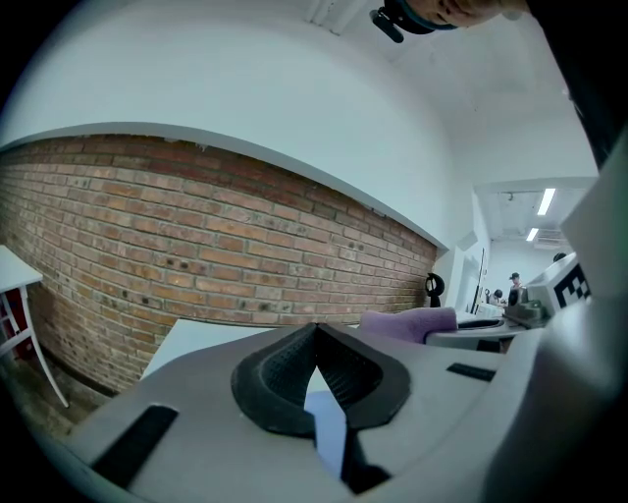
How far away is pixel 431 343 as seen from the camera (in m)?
0.130

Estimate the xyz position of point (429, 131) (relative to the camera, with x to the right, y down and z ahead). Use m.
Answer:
(1.039, -1.083, 0.920)

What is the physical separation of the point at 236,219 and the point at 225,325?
1.356ft

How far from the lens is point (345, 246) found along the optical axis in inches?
29.45

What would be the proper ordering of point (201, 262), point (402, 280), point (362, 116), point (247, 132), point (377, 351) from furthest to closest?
point (402, 280), point (362, 116), point (201, 262), point (247, 132), point (377, 351)

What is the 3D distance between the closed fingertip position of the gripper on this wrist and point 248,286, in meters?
0.528

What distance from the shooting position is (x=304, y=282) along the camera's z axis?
2.162 ft

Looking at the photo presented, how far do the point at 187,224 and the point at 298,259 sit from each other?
46.1 centimetres

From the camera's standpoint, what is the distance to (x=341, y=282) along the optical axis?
29.59 inches

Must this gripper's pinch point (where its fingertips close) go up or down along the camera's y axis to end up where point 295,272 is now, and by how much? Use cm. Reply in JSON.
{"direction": "down", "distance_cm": 4.4}

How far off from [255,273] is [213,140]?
1.683ft

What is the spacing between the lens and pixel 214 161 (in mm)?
454

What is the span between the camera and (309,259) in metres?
0.663

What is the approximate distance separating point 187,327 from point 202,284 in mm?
167

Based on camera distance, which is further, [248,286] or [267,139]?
[248,286]

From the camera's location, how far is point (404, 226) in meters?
0.971

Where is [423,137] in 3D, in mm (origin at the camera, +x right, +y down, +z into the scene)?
(872, -911, 854)

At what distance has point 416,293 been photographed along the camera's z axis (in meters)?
1.125

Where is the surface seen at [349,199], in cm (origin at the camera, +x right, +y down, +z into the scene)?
(18.3, -26.3, 74.0)

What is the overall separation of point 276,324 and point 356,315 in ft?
1.543

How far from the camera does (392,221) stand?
906mm

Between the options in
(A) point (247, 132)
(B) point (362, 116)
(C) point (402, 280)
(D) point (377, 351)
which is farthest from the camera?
(C) point (402, 280)

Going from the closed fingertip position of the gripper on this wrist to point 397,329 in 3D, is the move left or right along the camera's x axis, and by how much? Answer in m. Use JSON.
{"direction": "right", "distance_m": 0.086}

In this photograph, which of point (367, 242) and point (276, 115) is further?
point (367, 242)

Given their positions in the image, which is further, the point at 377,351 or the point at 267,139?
the point at 267,139

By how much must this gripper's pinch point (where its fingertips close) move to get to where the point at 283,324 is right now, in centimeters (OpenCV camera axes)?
(-15.1, 28.4, 51.3)

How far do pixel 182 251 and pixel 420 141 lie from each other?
157.5cm
